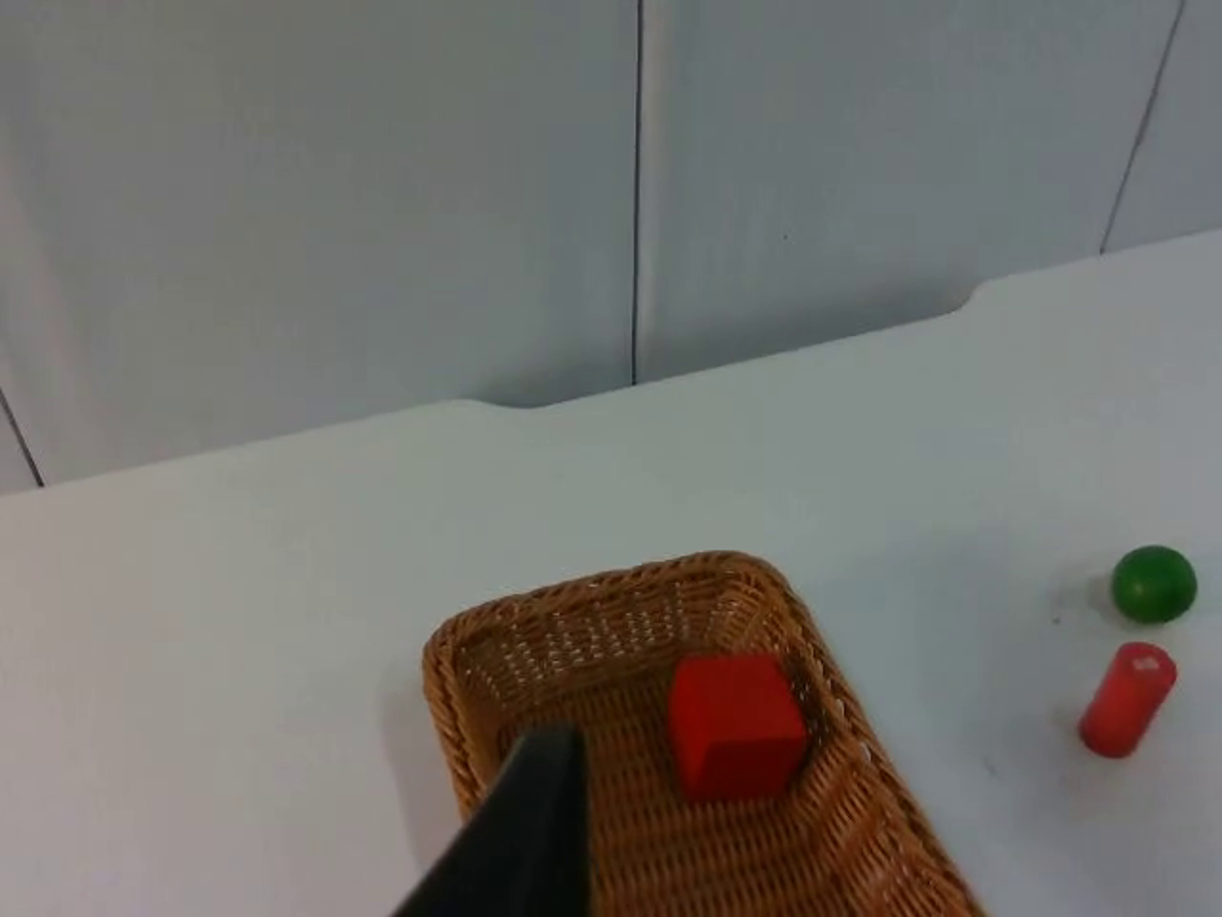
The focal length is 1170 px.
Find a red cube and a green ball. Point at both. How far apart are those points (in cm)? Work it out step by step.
Red cube: pixel (736, 717), depth ≈ 52.9 cm
Green ball: pixel (1152, 577), depth ≈ 64.0 cm
Difference across the image ≈ 24.2 cm
Depth difference = 64.0 - 52.9 = 11.1 cm
Distance = √(difference across the image² + depth difference²) = √(24.2² + 11.1²) = 26.6 cm
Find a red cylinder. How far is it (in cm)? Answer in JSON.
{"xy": [1138, 679], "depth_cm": 55.9}
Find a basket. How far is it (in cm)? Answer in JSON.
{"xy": [583, 654], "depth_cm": 59.6}
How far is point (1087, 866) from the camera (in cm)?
55.1
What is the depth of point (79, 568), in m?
0.680
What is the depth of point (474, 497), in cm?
72.7
